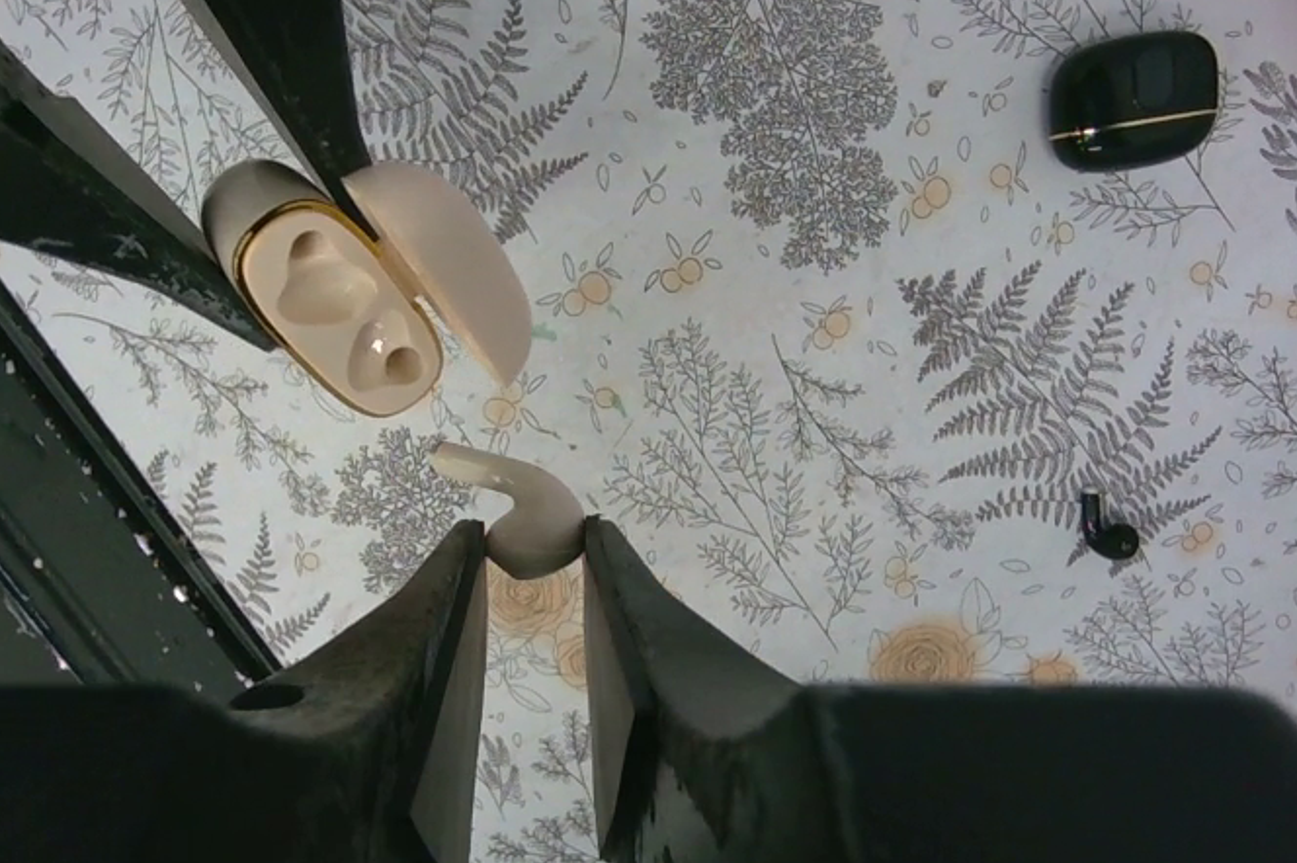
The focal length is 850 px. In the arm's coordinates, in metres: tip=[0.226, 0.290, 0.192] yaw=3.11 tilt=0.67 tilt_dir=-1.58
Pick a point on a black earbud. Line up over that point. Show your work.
Black earbud: pixel (1114, 541)
Spot straight below the gripper: (534, 536)
Gap right in the picture ≈ 0.225 m
Gap up in the picture ≈ -0.063 m
Picture right, in the arm's axes = (cos(yaw), sin(yaw)) = (cos(3.11), sin(3.11)) = (-1.000, 0.032)
Picture up, in the arm's axes = (-sin(yaw), cos(yaw)) = (-0.032, -1.000)
Move = gap right × picture right + gap up × picture up = 0.225 × (-1.000, 0.032) + (-0.063) × (-0.032, -1.000) = (-0.223, 0.070) m
Goal = tip + move = (0.226, 0.290) + (-0.223, 0.070) = (0.003, 0.360) m
Length of the move = √((-0.223)² + 0.070²) = 0.234 m
Lined up to begin with (within 0.02 m)? 0.234 ≥ 0.02, so no
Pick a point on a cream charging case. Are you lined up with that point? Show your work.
Cream charging case: pixel (333, 286)
Spot straight below the gripper: (534, 536)
Gap right in the picture ≈ -0.034 m
Gap up in the picture ≈ 0.044 m
Picture right, in the arm's axes = (cos(yaw), sin(yaw)) = (cos(3.11), sin(3.11)) = (-1.000, 0.032)
Picture up, in the arm's axes = (-sin(yaw), cos(yaw)) = (-0.032, -1.000)
Move = gap right × picture right + gap up × picture up = -0.034 × (-1.000, 0.032) + 0.044 × (-0.032, -1.000) = (0.033, -0.045) m
Goal = tip + move = (0.226, 0.290) + (0.033, -0.045) = (0.259, 0.245) m
Length of the move = √(0.033² + (-0.045)²) = 0.056 m
Lined up (within 0.02 m)? 0.056 ≥ 0.02, so no
